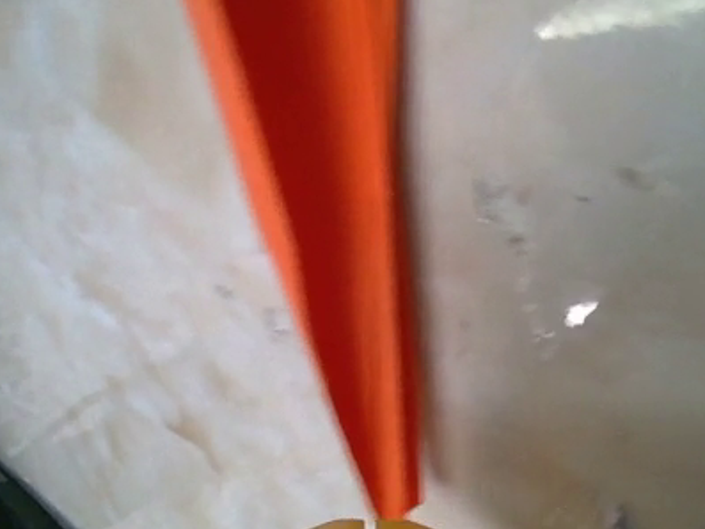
- Say the depth of the spot at (114, 295). Report lengths in mm.
- 172 millimetres
- Can you tell how far the spot at (290, 93) is from the camera? Report lengths in mm.
- 84 millimetres
- How far does the spot at (446, 274) lie from the point of view of this shot? Report lengths in mm.
- 87 millimetres
- Depth of the spot at (39, 284) from the viewer? Report lengths in mm.
- 216 millimetres
- The spot at (320, 201) is how far from the camera? Report lengths in mm.
- 87 millimetres
